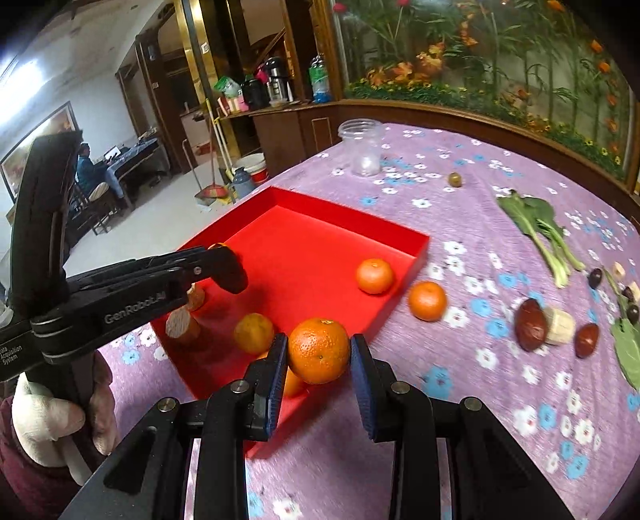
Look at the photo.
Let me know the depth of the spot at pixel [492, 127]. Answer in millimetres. 764 millimetres.
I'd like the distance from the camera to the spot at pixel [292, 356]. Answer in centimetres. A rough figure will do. 11 centimetres.
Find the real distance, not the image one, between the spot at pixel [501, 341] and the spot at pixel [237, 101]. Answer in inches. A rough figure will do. 78 inches.
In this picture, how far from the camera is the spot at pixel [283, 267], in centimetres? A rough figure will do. 26 centimetres.
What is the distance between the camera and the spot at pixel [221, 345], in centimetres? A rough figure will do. 20 centimetres.
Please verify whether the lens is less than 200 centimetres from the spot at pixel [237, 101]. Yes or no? Yes.
